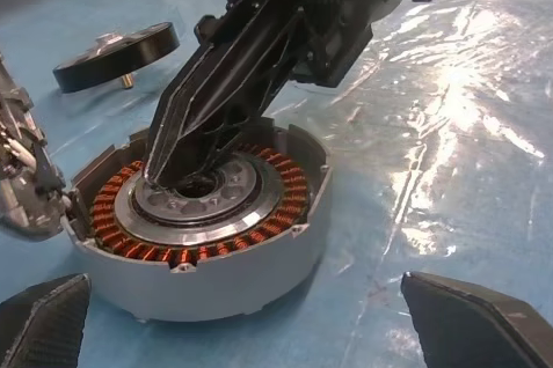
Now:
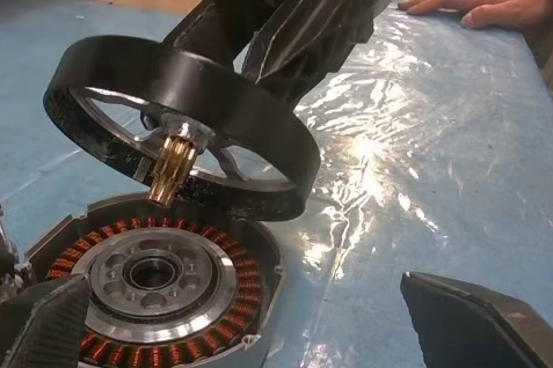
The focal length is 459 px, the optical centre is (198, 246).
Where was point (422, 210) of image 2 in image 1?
[513, 130]
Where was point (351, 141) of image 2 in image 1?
[429, 69]
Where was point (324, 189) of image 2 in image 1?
[397, 116]
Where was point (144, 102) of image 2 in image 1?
moved
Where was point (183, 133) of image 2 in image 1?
moved
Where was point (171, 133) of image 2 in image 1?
moved
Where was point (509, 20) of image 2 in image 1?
out of view
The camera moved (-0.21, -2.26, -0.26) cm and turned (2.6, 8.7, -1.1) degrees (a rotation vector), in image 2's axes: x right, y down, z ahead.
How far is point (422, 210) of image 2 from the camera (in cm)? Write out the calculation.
Match in image 1: (513, 130)
Lens distortion: small
With the camera's turn undone = (513, 130) rotated by (-2.6, -8.7, 1.1) degrees = (419, 166)
Shift in y = 166 - 210 = -44 px
Pixels from centre = 166 - 246 = -80 px
Depth = (focal length × move down - pixels from centre × move ahead) / shift = (459 × (-2.26) - (-80) × (-0.26)) / (-44) = (-1037.34 - 20.8) / (-44) = -1058.14 / (-44) = 24.0 cm
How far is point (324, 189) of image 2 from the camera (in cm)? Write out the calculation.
Match in image 1: (397, 116)
Lens distortion: small
With the camera's turn undone = (397, 116) rotated by (-2.6, -8.7, 1.1) degrees = (319, 147)
Shift in y = 147 - 189 = -42 px
Pixels from centre = 147 - 246 = -99 px
Depth = (focal length × move down - pixels from centre × move ahead) / shift = (459 × (-2.26) - (-99) × (-0.26)) / (-42) = (-1037.34 - 25.74) / (-42) = -1063.08 / (-42) = 25.3 cm
